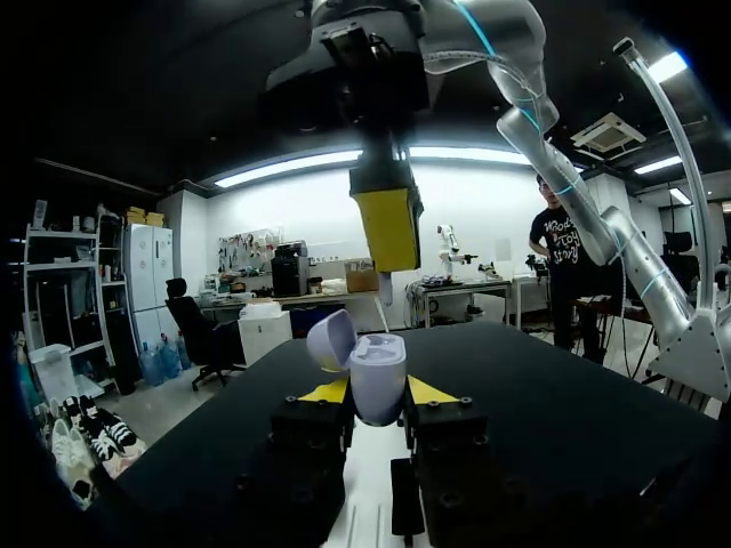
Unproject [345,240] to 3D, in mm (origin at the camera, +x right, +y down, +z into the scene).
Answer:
(-488, -628, 3143)

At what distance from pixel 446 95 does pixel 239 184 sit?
11.073ft

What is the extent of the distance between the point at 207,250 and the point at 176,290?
2.137 meters

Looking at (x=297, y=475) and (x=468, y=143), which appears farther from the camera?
(x=468, y=143)

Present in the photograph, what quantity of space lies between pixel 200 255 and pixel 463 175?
4240 mm

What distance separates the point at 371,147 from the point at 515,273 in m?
3.435

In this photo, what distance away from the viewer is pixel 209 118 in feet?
6.744

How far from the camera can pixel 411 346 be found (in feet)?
1.929

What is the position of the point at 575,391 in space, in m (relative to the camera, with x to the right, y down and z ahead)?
(0.286, 0.153, 0.247)

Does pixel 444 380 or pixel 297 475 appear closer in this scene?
pixel 297 475

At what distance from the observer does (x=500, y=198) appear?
10.202 feet

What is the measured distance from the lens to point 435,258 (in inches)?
123.20

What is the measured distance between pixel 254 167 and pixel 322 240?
149.1 centimetres

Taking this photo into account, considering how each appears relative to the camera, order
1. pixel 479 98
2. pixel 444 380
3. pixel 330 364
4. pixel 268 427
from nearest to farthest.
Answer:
pixel 330 364 → pixel 268 427 → pixel 444 380 → pixel 479 98

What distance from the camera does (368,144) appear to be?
9.4cm

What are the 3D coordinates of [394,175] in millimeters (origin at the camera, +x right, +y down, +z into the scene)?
(5, -47, 93)

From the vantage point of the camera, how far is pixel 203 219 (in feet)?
10.209

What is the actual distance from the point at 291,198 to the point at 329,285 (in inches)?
60.70

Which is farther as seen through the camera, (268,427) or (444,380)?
(444,380)

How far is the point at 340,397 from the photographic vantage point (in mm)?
88

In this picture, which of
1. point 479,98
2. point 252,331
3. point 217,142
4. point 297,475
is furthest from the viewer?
point 217,142

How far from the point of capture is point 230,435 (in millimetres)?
228

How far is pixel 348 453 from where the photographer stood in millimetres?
207
